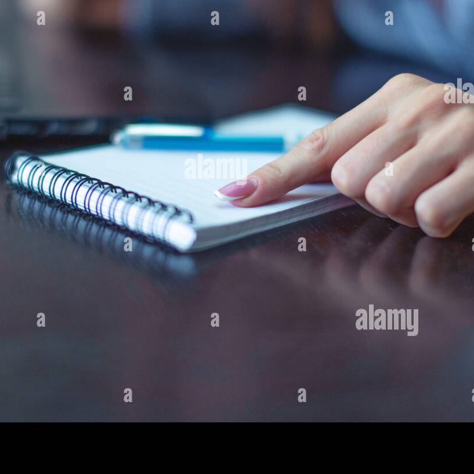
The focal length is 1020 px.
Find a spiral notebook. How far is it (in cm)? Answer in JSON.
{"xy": [163, 193], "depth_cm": 43.2}
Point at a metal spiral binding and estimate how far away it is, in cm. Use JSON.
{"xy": [94, 188], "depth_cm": 42.2}
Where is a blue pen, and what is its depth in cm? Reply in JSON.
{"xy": [196, 139], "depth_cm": 50.8}
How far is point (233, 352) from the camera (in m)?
0.343
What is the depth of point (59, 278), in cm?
37.8
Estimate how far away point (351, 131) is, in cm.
45.0
